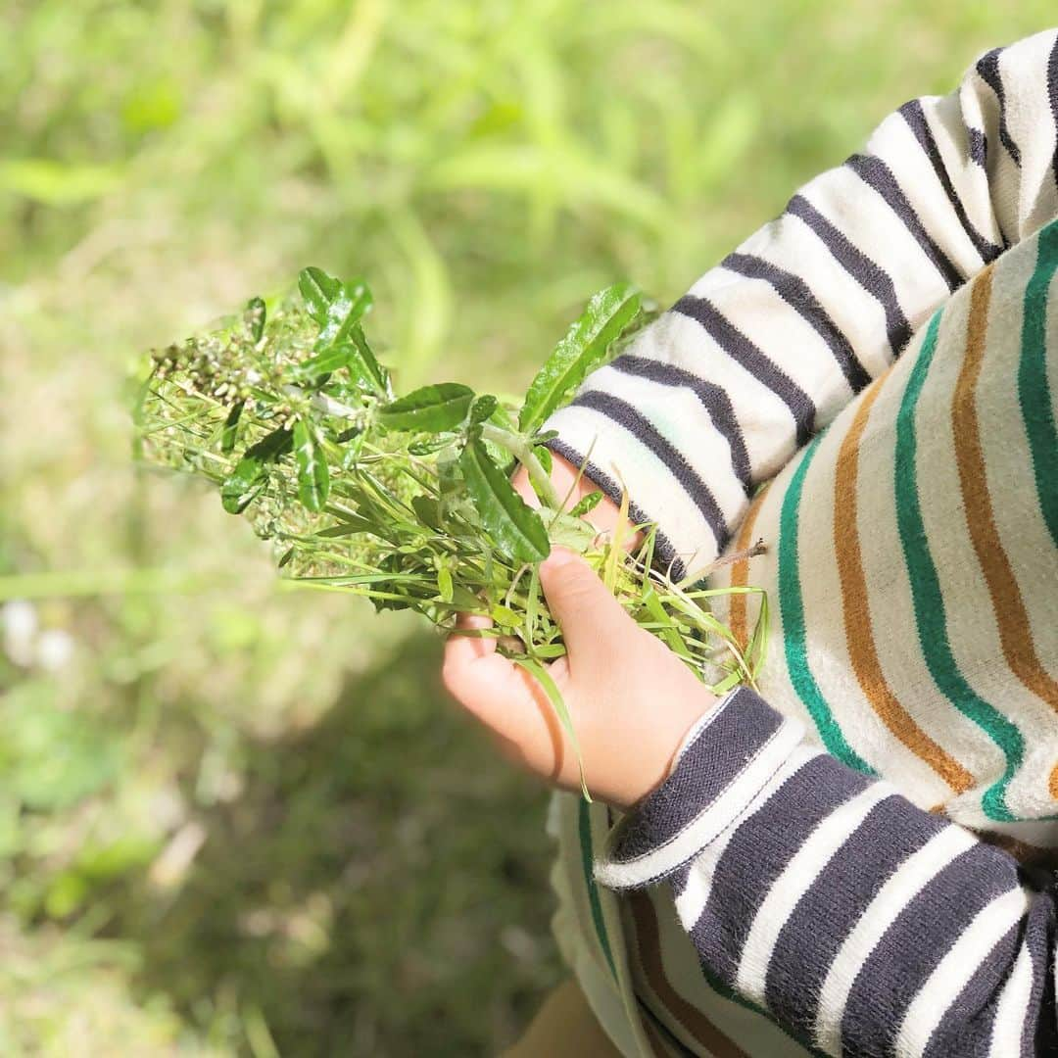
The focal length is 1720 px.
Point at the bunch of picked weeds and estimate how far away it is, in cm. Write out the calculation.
Pixel: (412, 475)
Edges: (155, 353), (764, 640)
Size in the image = sqrt((764 - 155)**2 + (640 - 353)**2) = 673 px
Real size ~ 17.5 cm
Depth = focal length * real size / size in the image = 1720 * 17.5 / 673 = 44.7 cm
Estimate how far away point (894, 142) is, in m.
0.510
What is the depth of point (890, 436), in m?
0.471
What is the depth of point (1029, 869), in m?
0.473
